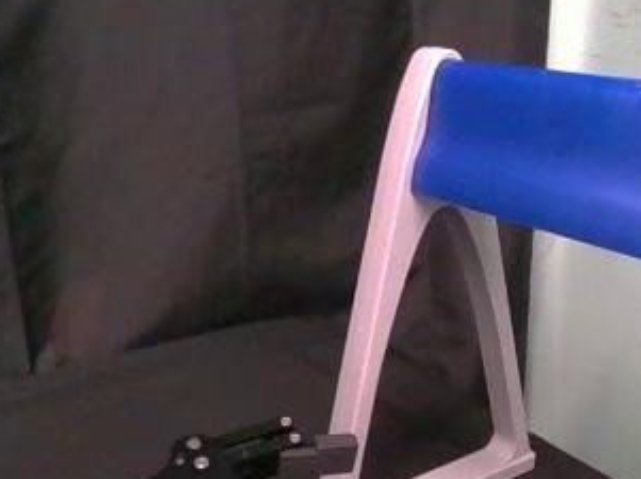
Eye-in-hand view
The camera's distance to pixel (627, 92) comes out to 13.3 inches.
distance from pixel (73, 384) to pixel (22, 216) is roughly 5.6 inches
Pixel (248, 275) has a depth from the camera of 31.9 inches.
Out of pixel (73, 384) and pixel (531, 107), the one further from the camera is pixel (73, 384).
